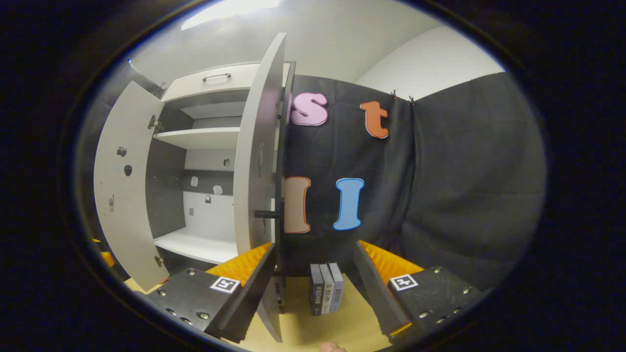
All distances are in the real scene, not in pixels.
1. distance point (346, 153) and point (328, 146)
A rough figure will do. Don't use digits.
Ten centimetres
2. How far is point (350, 181) located from point (376, 140)? A rough figure will do. Don't use digits.
Twenty-nine centimetres
3. What's the range from the camera to point (376, 140)? A rough figure will do. Don't use digits.
Seventy-six centimetres
4. camera to point (328, 146) distance pls
A rough figure will do. Don't use digits.
Seventy-four centimetres
5. If you stretched a string from point (267, 68) straight to point (195, 144), how long would it be? A rough figure will do. Don't use digits.
Fifty-five centimetres
6. What's the camera depth reading for point (267, 68)? A rough figure will do. Don't use digits.
Fifteen centimetres
7. Estimate the camera's range to point (350, 181). A rough figure will do. Don't use digits.
Seventy-five centimetres
